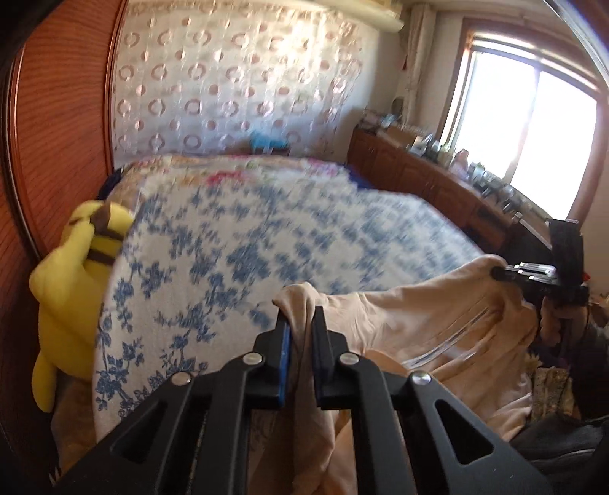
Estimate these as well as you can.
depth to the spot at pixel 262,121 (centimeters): 182.3
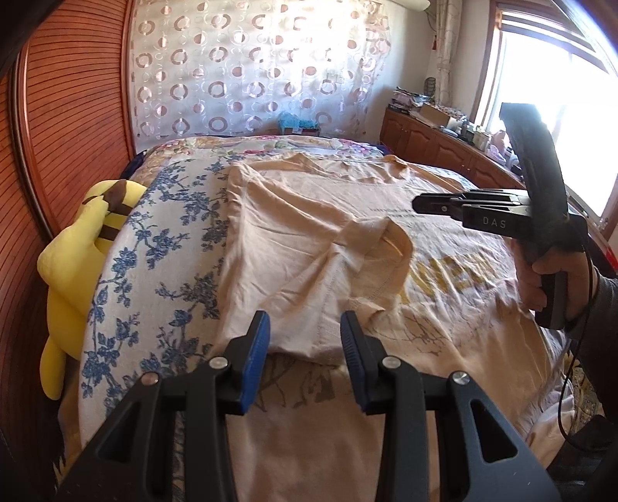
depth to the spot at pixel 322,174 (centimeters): 33.6
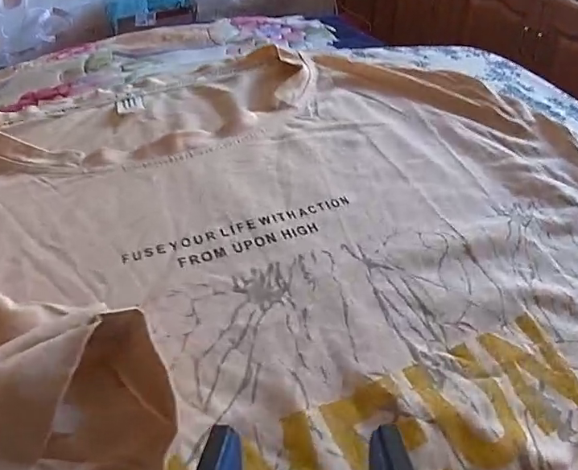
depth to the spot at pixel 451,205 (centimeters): 23.4
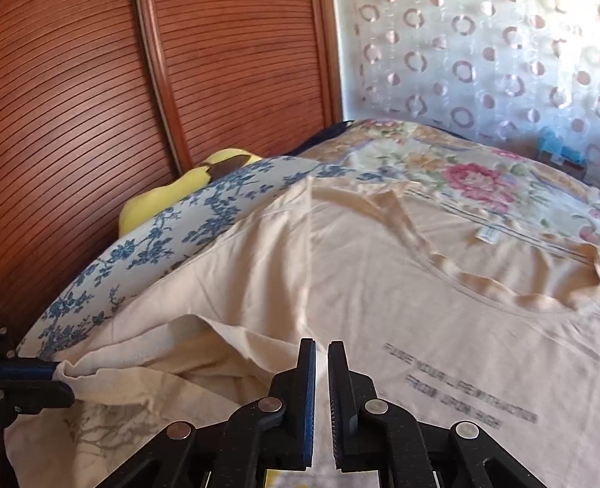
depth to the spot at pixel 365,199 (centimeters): 26.8
